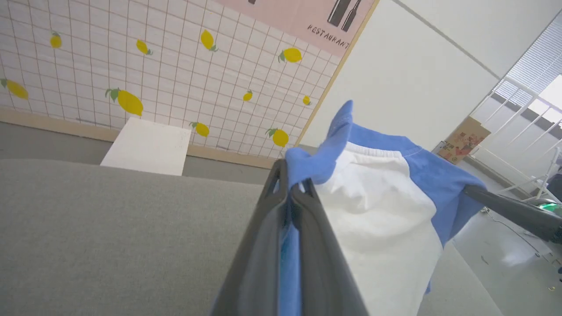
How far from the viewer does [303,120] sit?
3.077 ft

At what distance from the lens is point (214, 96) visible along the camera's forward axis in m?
0.790

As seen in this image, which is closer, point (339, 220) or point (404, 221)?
point (339, 220)

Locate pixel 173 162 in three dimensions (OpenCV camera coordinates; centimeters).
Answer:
(-35.7, 4.4, 70.9)

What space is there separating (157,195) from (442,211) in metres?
0.410

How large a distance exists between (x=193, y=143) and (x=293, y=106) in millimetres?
448

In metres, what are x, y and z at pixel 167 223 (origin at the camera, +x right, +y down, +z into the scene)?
(-0.176, 0.116, 0.327)

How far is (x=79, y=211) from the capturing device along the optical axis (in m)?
0.291

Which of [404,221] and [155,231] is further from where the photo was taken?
[155,231]

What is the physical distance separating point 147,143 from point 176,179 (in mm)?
411

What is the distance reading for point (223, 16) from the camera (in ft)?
2.087

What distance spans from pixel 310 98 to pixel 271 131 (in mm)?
217

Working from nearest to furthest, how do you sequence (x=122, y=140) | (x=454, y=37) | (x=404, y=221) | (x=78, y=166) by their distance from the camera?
(x=404, y=221) < (x=78, y=166) < (x=122, y=140) < (x=454, y=37)

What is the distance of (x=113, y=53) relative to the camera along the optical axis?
63.3 cm

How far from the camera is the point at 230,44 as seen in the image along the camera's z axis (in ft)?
2.262

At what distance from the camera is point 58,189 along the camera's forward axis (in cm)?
30.5

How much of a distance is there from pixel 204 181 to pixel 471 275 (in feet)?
2.385

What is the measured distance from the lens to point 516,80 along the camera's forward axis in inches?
107.94

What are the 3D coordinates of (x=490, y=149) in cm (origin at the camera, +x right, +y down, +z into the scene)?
(321.5, 1.6, 315.4)

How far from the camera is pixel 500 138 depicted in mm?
3043

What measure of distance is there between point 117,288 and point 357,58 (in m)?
1.117

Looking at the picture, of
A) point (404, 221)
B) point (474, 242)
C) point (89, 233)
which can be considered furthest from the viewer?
point (474, 242)

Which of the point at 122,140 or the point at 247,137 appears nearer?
the point at 122,140
